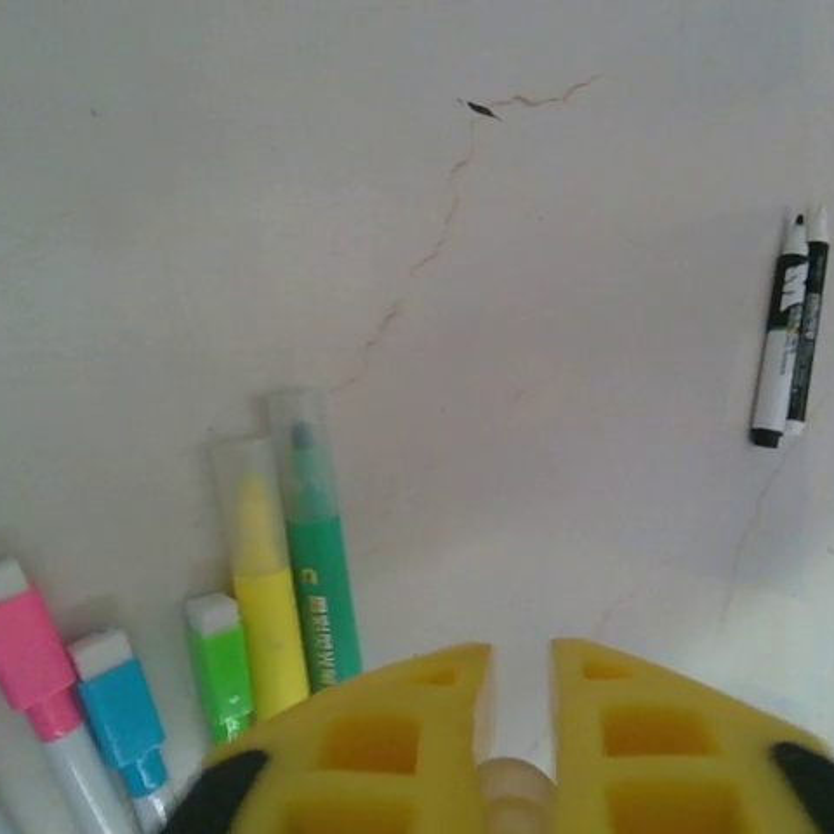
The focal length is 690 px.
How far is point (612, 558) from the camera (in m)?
0.298
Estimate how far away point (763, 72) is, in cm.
35.8
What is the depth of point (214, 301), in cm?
17.7
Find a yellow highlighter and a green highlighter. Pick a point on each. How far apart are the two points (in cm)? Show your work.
Yellow highlighter: pixel (251, 511), depth ≈ 18.2 cm
Green highlighter: pixel (296, 417), depth ≈ 19.4 cm
Difference across the image ≈ 2.6 cm
Depth difference = 19.4 − 18.2 = 1.2 cm
Straight-line distance = √(difference across the image² + depth difference²) = √(2.6² + 1.2²) = 2.9 cm
